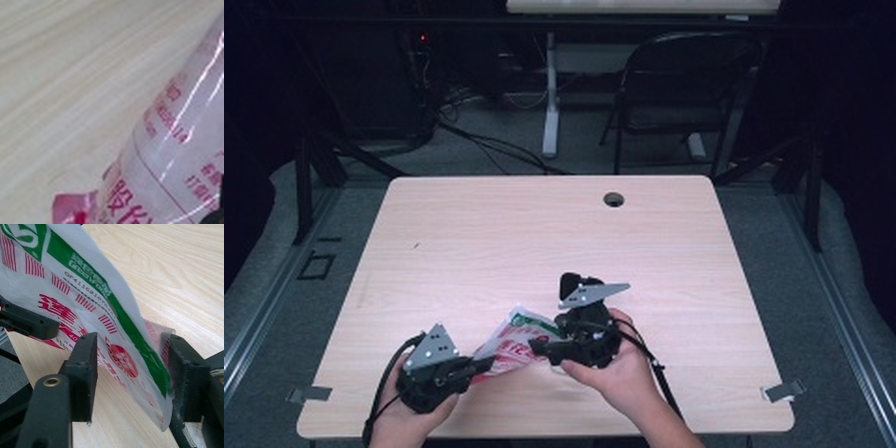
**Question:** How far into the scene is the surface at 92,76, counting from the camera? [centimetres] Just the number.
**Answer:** 26.5

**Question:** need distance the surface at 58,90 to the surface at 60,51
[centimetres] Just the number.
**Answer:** 2.7

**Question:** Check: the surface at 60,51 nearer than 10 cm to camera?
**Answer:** No

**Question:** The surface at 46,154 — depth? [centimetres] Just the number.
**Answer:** 23.9

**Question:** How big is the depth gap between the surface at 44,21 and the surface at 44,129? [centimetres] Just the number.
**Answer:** 4.5

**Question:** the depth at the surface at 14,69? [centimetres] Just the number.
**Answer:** 27.3

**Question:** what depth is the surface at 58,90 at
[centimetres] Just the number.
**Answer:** 26.2

